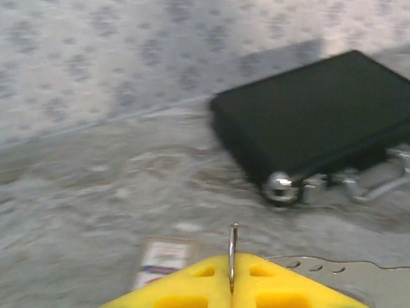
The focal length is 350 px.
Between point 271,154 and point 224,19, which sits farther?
point 224,19

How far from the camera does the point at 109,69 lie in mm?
581

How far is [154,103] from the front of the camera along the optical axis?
64.7 centimetres

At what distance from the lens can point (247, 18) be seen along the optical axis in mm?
592

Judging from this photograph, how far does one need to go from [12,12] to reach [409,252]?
1.945 feet

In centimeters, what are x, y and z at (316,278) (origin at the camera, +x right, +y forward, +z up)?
(12.0, 37.8, -13.5)

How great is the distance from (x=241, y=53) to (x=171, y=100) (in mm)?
155

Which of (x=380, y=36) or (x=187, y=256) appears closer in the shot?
(x=187, y=256)

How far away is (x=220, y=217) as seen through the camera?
1.475 feet

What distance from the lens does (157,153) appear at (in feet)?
1.798

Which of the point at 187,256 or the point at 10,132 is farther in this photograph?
the point at 10,132

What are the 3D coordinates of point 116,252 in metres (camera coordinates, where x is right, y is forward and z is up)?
(-0.105, 0.429, -0.116)

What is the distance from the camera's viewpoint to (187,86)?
64.4cm

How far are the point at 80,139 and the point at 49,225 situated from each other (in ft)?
0.556

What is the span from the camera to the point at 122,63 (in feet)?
1.906

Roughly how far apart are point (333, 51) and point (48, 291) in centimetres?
63.1

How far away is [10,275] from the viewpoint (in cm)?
42.1
